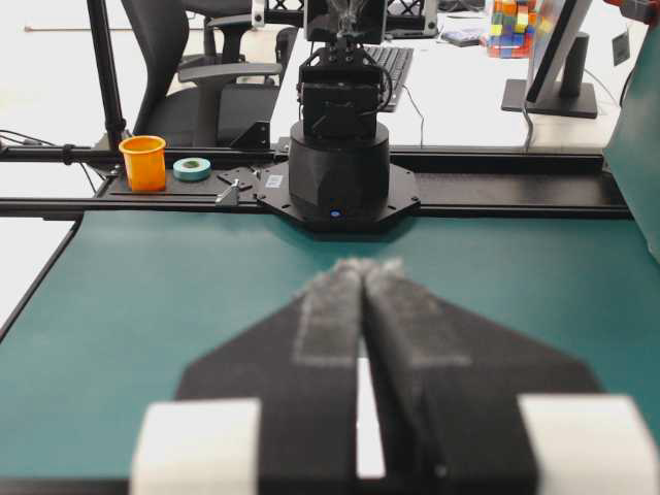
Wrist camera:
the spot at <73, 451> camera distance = 48.7 cm.
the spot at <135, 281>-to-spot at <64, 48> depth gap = 282.6 cm.
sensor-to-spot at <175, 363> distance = 57.1 cm.
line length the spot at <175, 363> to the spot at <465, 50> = 113.9 cm.
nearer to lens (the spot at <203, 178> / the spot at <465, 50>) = The spot at <203, 178>.
